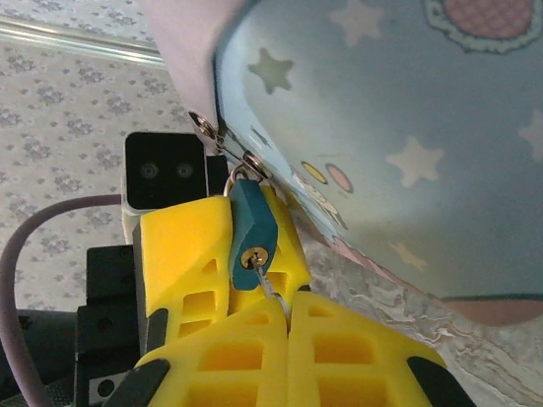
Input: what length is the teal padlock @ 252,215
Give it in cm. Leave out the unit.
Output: 3.2
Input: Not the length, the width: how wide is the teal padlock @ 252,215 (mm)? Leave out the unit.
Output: 13
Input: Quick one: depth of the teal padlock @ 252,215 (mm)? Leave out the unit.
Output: 106
